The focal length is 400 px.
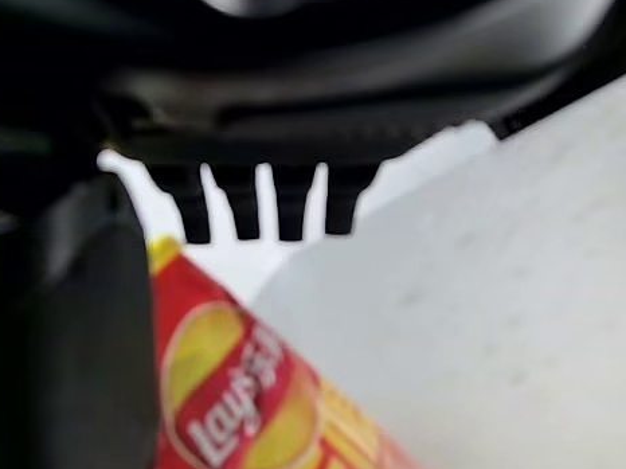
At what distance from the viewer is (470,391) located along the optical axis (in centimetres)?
27.6

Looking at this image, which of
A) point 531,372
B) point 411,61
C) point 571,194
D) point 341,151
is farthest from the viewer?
point 571,194

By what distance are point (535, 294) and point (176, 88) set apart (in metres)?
0.305

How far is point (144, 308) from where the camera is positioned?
2.86 inches

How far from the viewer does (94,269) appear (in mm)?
60

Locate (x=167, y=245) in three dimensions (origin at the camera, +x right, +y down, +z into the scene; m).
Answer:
(-0.044, 0.003, 0.120)

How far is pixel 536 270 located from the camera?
315 mm

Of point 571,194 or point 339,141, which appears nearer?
point 339,141

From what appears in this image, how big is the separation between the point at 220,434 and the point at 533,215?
13.92 inches

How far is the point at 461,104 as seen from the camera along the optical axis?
6.4 cm

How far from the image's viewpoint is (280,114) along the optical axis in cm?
6.2

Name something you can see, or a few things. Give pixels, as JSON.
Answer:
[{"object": "can", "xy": [296, 442]}]

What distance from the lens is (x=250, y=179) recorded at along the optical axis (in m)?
0.111

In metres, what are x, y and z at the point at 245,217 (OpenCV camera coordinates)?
(-0.022, -0.006, 0.132)

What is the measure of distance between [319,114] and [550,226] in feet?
1.100

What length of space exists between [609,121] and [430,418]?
0.309 meters

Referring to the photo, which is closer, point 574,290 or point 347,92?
point 347,92

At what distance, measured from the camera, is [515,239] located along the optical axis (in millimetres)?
366
